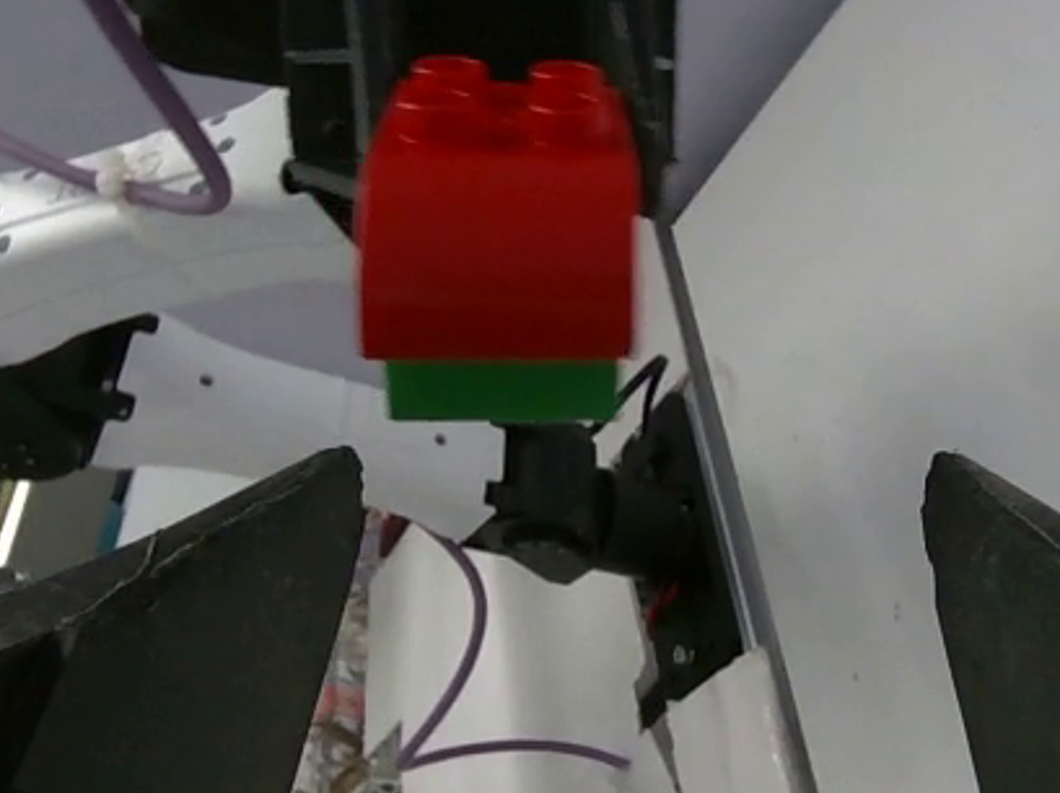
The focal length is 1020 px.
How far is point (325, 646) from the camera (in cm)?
13.2
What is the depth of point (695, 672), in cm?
59.2
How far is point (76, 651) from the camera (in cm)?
7.9
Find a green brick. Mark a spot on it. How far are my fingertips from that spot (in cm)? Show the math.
Where the fingertips would meet: pixel (639, 470), depth ≈ 14.9 cm
Green brick: pixel (501, 392), depth ≈ 12.3 cm
Ahead = object depth - fingertip depth = 12.3 - 14.9 = -2.6 cm
Right of the fingertips ≈ -1.6 cm
Down from the fingertips ≈ -1.3 cm
Distance = √(ahead² + right² + down²) = √((-2.6)² + (-1.6)² + (-1.3)²) = 3.3 cm
